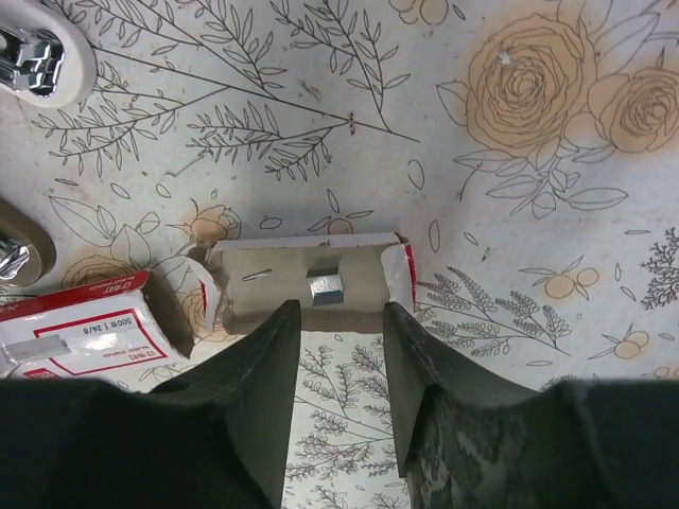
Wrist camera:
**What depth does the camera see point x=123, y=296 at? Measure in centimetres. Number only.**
14.7

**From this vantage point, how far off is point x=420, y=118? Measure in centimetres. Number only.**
13.5

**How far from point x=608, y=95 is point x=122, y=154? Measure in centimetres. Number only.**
16.2

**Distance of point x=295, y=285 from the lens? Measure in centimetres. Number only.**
16.1

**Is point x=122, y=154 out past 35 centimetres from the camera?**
No

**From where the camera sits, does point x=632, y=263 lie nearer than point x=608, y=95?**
No

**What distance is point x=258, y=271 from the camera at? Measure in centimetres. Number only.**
15.9

